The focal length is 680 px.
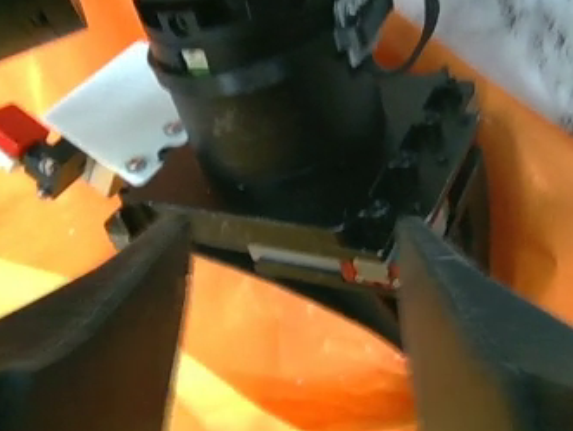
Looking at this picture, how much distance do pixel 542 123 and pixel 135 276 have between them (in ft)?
0.52

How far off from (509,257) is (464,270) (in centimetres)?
12.1

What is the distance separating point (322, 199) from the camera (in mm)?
178

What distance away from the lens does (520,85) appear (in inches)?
8.96

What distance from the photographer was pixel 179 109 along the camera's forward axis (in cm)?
18.2

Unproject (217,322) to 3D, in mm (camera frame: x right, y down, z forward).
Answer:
(-30, 46, 303)

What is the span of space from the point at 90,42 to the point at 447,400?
0.854ft

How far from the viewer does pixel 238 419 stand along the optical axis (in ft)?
0.97

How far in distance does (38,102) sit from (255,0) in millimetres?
192

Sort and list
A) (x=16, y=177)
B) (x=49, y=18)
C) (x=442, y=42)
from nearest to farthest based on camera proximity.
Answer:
(x=49, y=18), (x=442, y=42), (x=16, y=177)

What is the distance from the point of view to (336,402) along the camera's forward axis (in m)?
0.27

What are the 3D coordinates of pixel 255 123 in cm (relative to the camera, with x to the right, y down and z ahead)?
(-0.8, -2.3, 17.1)

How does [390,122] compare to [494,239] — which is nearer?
[390,122]

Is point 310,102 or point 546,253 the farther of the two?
point 546,253

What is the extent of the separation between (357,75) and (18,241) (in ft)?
0.69

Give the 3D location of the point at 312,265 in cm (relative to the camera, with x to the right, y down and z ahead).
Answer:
(0.7, 1.3, 18.3)

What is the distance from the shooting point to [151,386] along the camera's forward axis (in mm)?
114

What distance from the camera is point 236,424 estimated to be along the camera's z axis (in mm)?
297

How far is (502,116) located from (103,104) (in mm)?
138

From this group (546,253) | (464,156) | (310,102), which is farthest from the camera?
(546,253)

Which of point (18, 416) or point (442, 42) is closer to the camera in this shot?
point (18, 416)

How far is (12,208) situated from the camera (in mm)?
317

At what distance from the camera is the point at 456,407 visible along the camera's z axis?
0.08m
